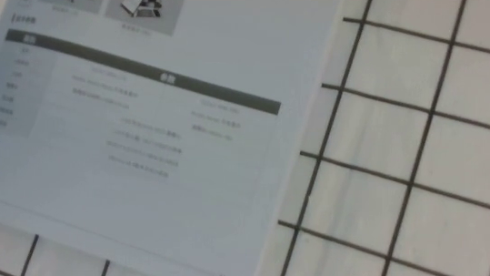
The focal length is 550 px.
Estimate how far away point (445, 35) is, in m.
0.313
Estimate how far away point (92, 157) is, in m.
0.326
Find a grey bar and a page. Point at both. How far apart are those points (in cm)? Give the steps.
Grey bar: pixel (142, 70), depth ≈ 33.1 cm
Page: pixel (138, 109), depth ≈ 32.7 cm
Gap across the image ≈ 2.4 cm
Depth gap = 33.1 - 32.7 = 0.4 cm
Straight-line distance = sqrt(gap across the image^2 + depth gap^2) = sqrt(2.4^2 + 0.4^2) = 2.4 cm
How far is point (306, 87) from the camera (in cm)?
32.2
